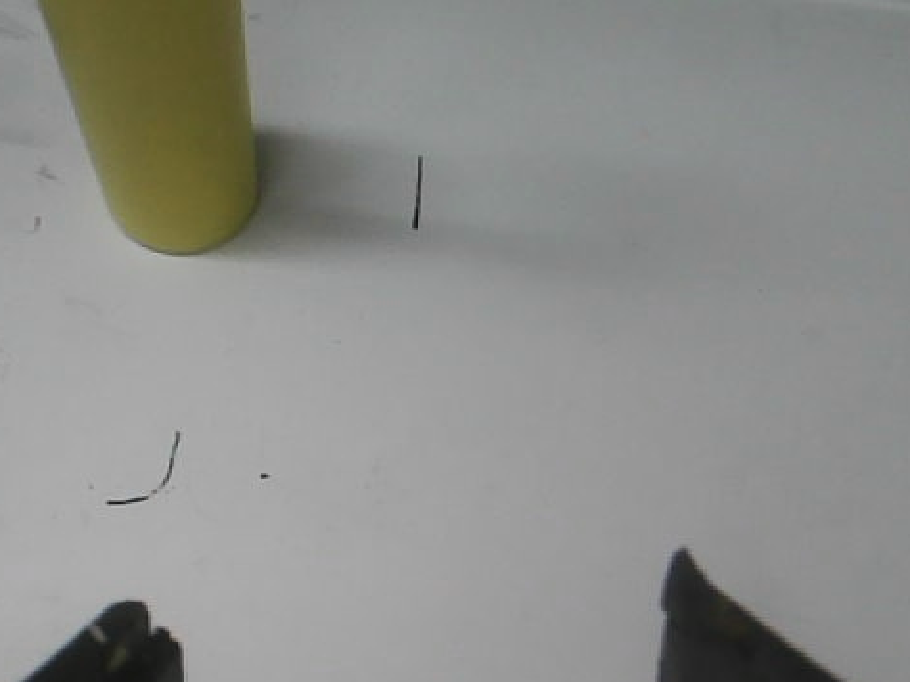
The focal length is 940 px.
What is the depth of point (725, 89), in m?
0.45
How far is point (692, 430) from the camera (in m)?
0.38
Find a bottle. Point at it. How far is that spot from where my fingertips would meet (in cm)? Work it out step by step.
Where the fingertips would meet: pixel (420, 663), depth ≈ 11.7 cm
Bottle: pixel (148, 39), depth ≈ 28.5 cm
Forward = object depth - fingertip depth = 28.5 - 11.7 = 16.8 cm
Right of the fingertips ≈ -7.7 cm
Down from the fingertips ≈ -14.2 cm
Total distance = √(forward² + right² + down²) = √(16.8² + (-7.7)² + (-14.2)²) = 23.3 cm
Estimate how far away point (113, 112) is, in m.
0.31
